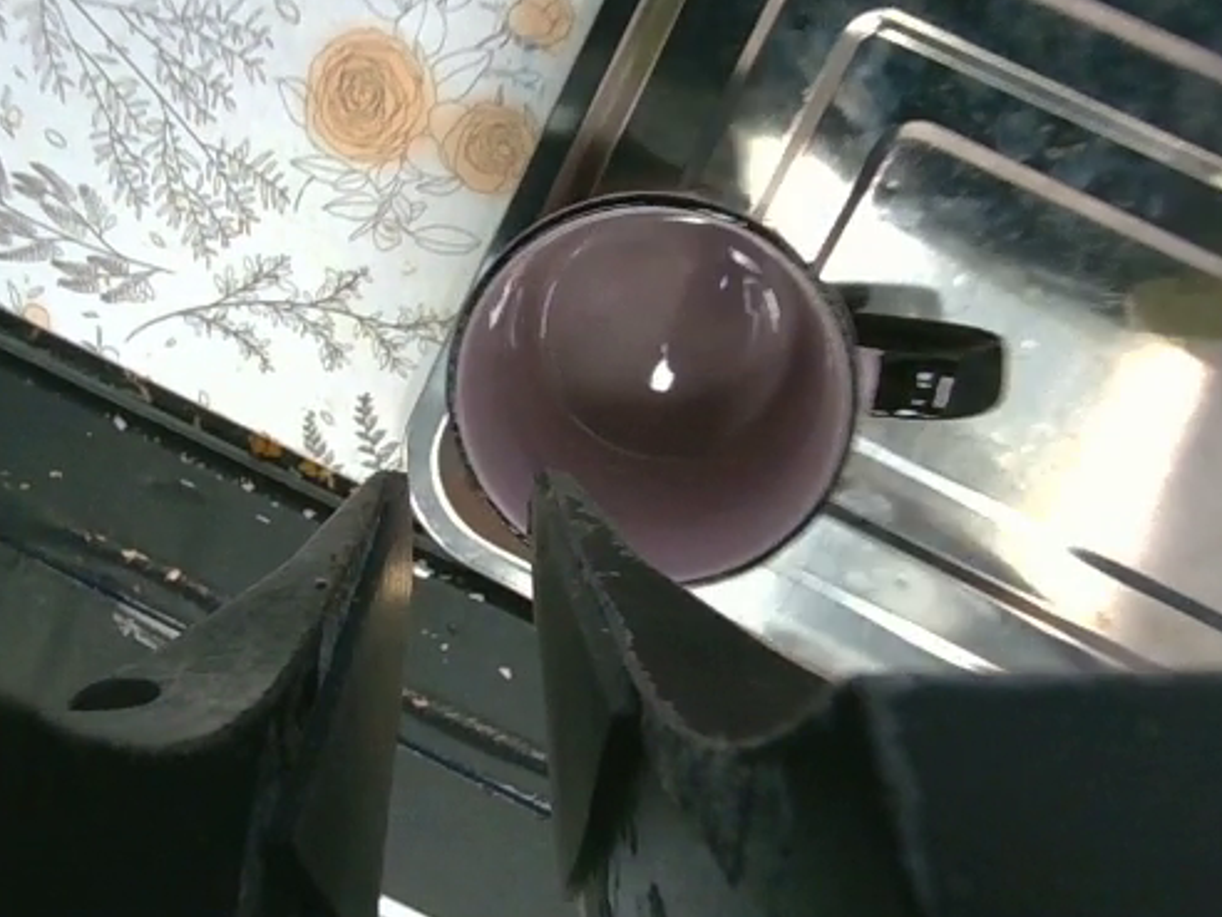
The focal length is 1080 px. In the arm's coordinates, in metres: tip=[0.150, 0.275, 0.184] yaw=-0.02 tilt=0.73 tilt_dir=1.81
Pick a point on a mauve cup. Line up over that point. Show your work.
Mauve cup: at (671, 371)
Going straight down, the gripper lands at: (588, 347)
Error right in the picture ≈ 0.021 m
Error up in the picture ≈ -0.006 m
Picture right, in the arm's axes = (cos(yaw), sin(yaw)) = (cos(-0.02), sin(-0.02)) = (1.000, -0.020)
Picture up, in the arm's axes = (-sin(yaw), cos(yaw)) = (0.020, 1.000)
Move = error right × picture right + error up × picture up = 0.021 × (1.000, -0.020) + (-0.006) × (0.020, 1.000) = (0.021, -0.006) m
Target = tip + move = (0.150, 0.275) + (0.021, -0.006) = (0.171, 0.269) m
Distance to move = √(0.021² + (-0.006)²) = 0.022 m
Lined up before the move (within 0.02 m)? 0.022 ≥ 0.02, so no
